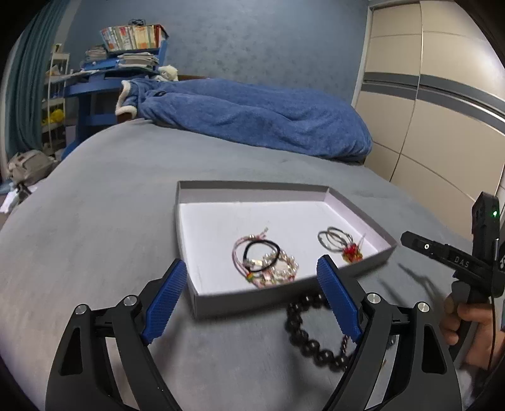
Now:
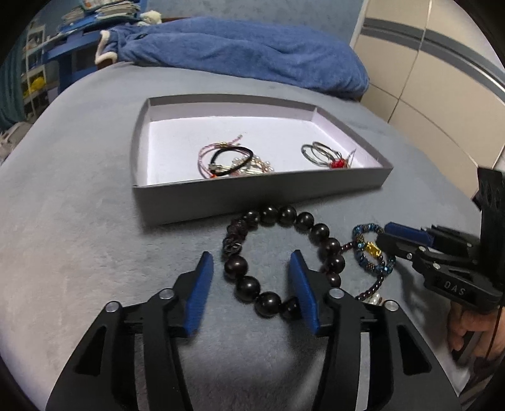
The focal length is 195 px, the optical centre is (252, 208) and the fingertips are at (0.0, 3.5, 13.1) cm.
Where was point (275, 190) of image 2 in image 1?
[304, 288]
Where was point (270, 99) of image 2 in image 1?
[286, 185]
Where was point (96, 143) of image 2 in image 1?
[127, 219]
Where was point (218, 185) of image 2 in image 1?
[263, 291]
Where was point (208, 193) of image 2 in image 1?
[256, 297]
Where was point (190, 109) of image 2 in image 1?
[216, 194]
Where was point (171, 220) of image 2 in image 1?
[218, 313]
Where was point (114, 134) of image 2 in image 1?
[145, 212]
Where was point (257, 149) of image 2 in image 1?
[280, 240]
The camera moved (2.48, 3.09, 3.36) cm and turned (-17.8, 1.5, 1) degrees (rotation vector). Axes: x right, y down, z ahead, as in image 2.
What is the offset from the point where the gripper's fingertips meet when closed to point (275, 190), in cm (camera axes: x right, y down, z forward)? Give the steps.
In image 1: (304, 288)
Lens distortion: too large to triangulate
Depth by eye ≈ 14.0 cm
Right of the camera = (x - centre x) · depth / focal length = (275 - 252) · 14.0 / 195 = 1.7 cm
Down from the camera = (y - centre y) · depth / focal length = (190 - 208) · 14.0 / 195 = -1.3 cm
From the fingertips = (right, down, depth) - fingertips = (1.7, -1.3, 14.0) - (0.0, 3.5, 13.1) = (1.7, -4.8, 0.9) cm
Between the fingers? no
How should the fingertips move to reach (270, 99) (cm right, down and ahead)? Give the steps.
In image 1: (286, 185)
Lens distortion: too large to triangulate
Depth by eye ≈ 27.6 cm
Right of the camera ≈ 2.8 cm
Down from the camera ≈ -17.4 cm
From the fingertips = (right, down, depth) - fingertips = (2.8, -17.4, 27.6) - (0.0, 3.5, 13.1) = (2.8, -20.9, 14.5) cm
Between the fingers? no
